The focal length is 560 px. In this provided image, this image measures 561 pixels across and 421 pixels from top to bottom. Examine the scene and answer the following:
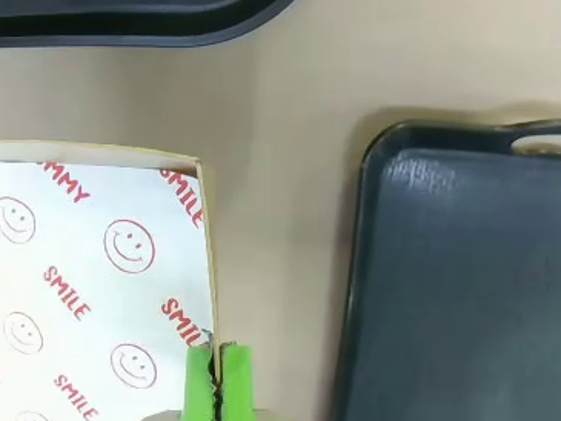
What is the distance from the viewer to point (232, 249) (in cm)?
36.7

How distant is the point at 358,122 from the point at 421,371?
0.189 metres

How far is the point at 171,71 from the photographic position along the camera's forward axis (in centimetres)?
33.0

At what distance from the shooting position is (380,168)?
346 mm

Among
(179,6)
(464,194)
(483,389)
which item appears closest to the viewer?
(179,6)

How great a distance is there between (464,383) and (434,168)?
0.172 meters

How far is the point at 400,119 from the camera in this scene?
0.345 meters

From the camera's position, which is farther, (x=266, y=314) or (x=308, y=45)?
(x=266, y=314)

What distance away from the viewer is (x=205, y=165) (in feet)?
1.144

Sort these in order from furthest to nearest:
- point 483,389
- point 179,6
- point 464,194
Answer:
1. point 483,389
2. point 464,194
3. point 179,6

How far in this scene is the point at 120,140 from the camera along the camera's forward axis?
342 millimetres

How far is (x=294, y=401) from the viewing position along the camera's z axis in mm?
406

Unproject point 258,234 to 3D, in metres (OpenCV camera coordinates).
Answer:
(-0.014, 0.016, 0.364)

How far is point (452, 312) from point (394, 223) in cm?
8.3

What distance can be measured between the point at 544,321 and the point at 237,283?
236 mm

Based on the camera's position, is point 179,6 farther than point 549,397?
No

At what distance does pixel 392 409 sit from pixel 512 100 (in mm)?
240

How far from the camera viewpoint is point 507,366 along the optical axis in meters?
0.399

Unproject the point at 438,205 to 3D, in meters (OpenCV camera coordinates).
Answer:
(0.105, -0.004, 0.359)

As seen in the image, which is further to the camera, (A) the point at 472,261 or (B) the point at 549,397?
(B) the point at 549,397

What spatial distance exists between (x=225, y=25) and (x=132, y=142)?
0.095 m

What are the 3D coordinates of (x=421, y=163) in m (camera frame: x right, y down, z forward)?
(0.091, -0.030, 0.351)

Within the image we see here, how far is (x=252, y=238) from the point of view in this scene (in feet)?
1.198
